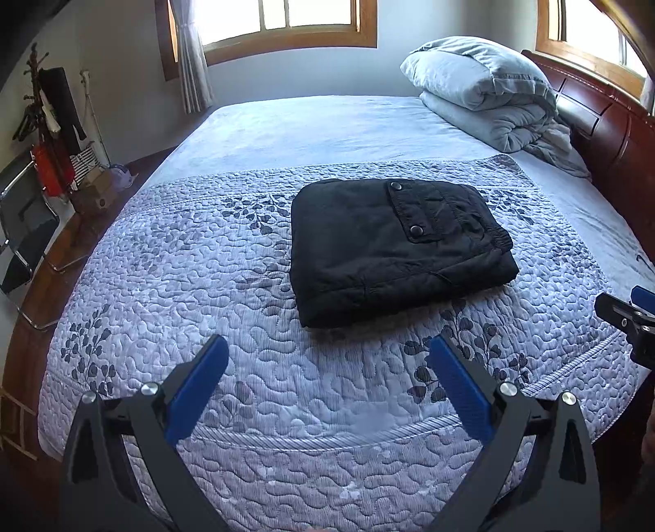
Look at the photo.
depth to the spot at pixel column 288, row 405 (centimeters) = 24.8
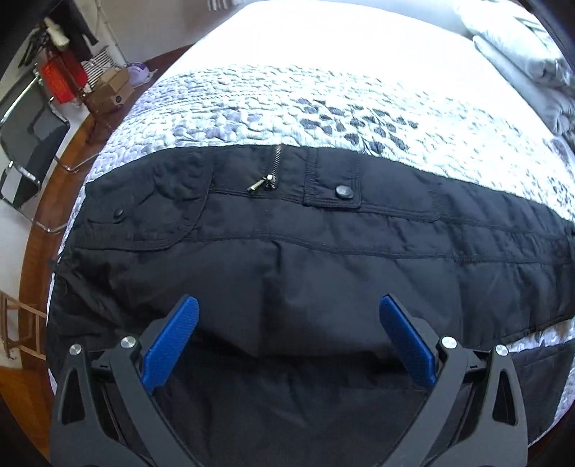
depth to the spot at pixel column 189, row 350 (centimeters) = 14.8
